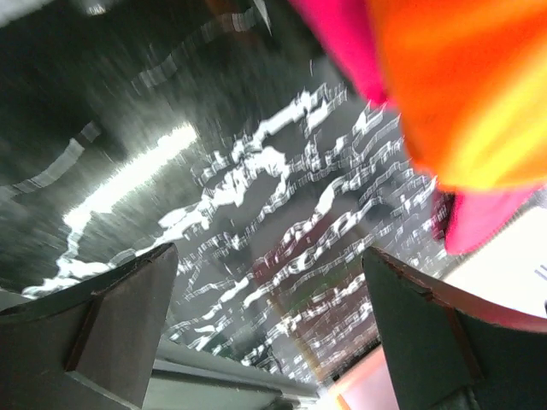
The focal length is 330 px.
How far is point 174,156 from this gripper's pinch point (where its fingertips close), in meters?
0.07

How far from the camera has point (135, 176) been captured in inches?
6.37

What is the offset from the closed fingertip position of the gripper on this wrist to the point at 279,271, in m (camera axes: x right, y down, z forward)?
(0.006, 0.039, 0.157)

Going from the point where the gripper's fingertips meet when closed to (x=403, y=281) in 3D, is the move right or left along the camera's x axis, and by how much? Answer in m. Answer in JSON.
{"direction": "right", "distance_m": 0.043}

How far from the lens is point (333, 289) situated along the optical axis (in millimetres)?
417

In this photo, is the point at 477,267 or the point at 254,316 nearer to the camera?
the point at 254,316

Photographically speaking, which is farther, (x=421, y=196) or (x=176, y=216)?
(x=421, y=196)

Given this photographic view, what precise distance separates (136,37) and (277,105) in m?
0.08

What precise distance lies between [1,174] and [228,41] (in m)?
0.11

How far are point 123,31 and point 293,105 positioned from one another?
9.4cm

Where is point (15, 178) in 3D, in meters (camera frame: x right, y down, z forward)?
(-0.105, -0.012, 0.133)

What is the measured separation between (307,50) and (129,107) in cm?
9.1

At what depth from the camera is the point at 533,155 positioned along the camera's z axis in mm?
99

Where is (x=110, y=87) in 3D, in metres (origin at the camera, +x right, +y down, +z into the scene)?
(-0.065, -0.048, 0.130)

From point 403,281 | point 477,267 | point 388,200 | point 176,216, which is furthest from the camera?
point 477,267

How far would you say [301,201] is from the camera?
0.25 metres

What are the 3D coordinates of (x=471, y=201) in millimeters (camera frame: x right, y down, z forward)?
(239, -9, 402)

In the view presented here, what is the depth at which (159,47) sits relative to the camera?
13.0cm

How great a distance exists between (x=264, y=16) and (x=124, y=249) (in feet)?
0.47

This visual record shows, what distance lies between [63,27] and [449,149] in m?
0.13

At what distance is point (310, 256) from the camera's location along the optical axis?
1.055 ft

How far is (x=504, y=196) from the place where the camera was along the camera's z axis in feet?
1.40

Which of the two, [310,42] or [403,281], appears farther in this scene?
[310,42]

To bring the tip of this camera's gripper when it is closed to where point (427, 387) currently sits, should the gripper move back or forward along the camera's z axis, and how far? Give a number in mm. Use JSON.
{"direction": "back", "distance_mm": 61}

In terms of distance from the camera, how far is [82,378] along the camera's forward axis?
2.92 inches

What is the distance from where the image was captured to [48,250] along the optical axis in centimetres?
16.3

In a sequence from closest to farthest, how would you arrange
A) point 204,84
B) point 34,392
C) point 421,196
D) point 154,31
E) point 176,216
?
point 34,392, point 154,31, point 204,84, point 176,216, point 421,196
